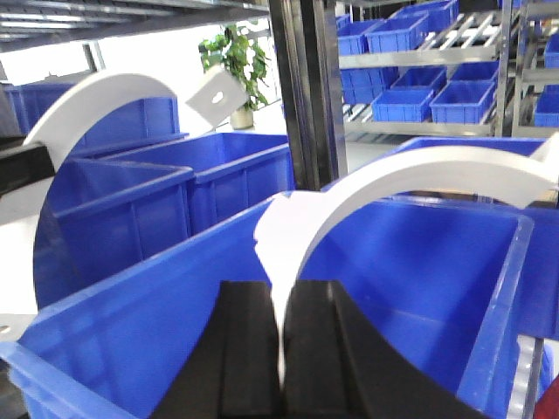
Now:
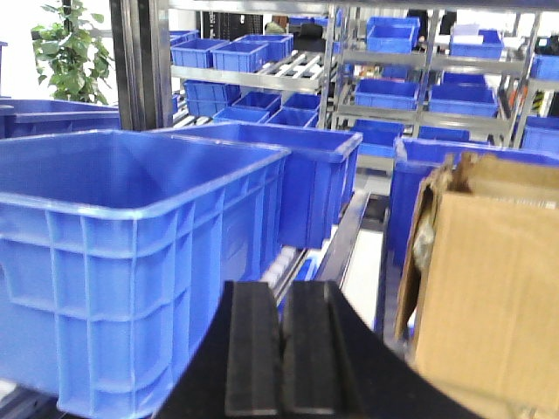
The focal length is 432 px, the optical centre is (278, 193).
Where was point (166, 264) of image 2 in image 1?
out of view
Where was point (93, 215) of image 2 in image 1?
out of view
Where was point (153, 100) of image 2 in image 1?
[322, 131]
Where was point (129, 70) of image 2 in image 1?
[297, 100]
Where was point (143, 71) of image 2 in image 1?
[311, 100]
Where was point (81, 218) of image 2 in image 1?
out of view
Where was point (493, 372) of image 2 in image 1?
out of view
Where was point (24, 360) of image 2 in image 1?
out of view
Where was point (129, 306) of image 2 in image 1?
out of view
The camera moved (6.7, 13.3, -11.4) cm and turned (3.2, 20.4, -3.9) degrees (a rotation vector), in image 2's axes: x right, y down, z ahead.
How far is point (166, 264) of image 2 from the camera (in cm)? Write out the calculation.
Same point in image 1: out of view, so can't triangulate
Depth: about 36.8 cm
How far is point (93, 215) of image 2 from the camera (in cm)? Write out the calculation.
Same point in image 1: out of view, so can't triangulate
Depth: about 31.1 cm
